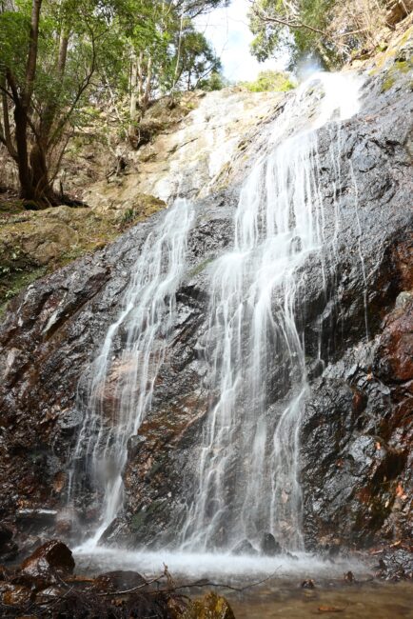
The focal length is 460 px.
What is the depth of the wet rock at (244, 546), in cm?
511.7
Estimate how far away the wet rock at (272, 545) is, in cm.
507.8
